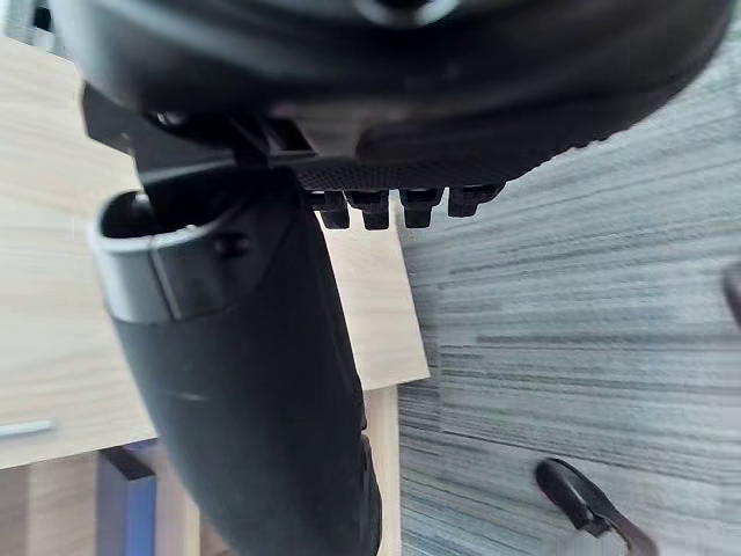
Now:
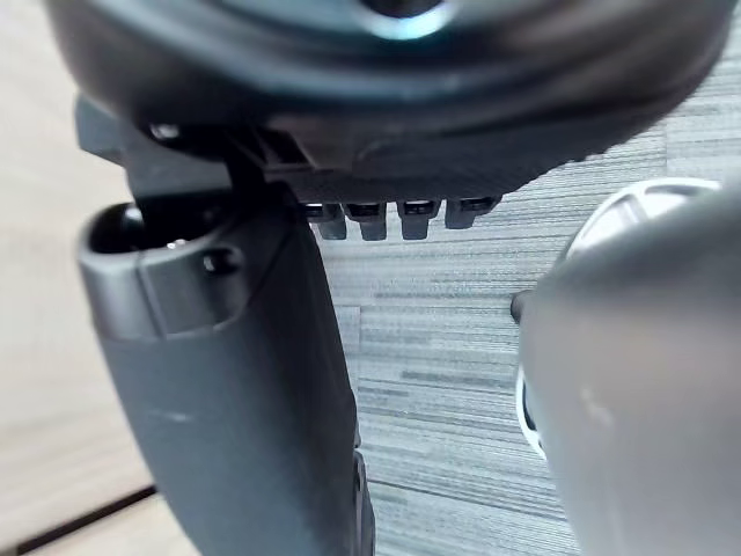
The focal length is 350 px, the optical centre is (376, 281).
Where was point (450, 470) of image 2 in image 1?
[528, 424]
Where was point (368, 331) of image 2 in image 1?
[445, 305]
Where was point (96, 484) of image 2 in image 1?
hidden
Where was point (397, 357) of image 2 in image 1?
[472, 324]
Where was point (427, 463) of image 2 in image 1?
[506, 418]
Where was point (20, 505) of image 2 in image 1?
hidden
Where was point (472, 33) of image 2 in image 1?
on the gripper
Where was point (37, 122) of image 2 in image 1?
hidden
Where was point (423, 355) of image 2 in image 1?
[494, 319]
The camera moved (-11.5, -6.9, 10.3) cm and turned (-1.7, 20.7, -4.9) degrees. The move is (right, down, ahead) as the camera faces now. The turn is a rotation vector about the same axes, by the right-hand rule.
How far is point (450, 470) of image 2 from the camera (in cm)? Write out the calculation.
Match in image 1: (528, 424)
Lens distortion: small
Corrected for the turn = (528, 424) rotated by (1.7, -20.7, 4.9) degrees = (381, 408)
Shift in x = 381 - 450 = -69 px
Pixels from centre = 381 - 376 = 5 px
Depth = (focal length * move right - pixels from centre * move ahead) / shift = (350 * (-11.5) - 5 * 10.3) / (-69) = (-4025 - 51.5) / (-69) = -4076.5 / (-69) = 59.1 cm
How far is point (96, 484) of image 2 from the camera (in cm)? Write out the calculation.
Match in image 1: hidden, so can't triangulate
Depth by eye ≈ 34.1 cm
